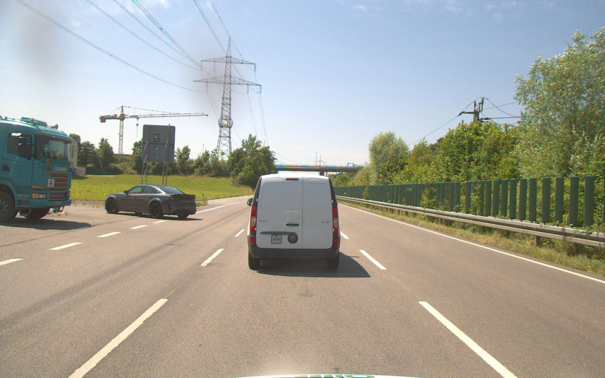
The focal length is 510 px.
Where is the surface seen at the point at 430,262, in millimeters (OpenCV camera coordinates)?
(2653, 1564, 10924)

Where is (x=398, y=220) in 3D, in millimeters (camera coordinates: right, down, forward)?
(4678, 1692, 26142)

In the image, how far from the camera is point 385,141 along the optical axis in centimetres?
5262

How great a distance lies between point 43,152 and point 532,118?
739 inches

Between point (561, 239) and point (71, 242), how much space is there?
42.5ft

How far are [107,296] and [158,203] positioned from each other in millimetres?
16919

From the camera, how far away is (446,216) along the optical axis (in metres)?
21.5

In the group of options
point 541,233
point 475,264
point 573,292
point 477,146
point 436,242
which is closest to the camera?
point 573,292

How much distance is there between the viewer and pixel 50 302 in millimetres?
6626

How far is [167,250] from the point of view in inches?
482

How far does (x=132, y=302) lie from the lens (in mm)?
6662

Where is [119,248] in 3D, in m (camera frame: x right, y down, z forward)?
(-4.61, 1.45, 12.47)

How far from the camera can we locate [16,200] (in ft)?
56.8

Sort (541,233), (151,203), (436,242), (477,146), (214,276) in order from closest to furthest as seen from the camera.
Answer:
(214,276), (541,233), (436,242), (151,203), (477,146)

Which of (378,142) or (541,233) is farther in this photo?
(378,142)

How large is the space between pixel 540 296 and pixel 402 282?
6.86 ft

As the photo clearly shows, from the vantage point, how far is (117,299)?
685 centimetres

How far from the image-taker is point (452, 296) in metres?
7.39

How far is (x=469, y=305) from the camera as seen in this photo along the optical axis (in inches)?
271

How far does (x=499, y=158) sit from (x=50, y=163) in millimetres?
18406

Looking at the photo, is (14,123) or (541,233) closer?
(541,233)

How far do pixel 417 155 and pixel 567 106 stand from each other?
2548cm

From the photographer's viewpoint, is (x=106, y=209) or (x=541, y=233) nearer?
(x=541, y=233)
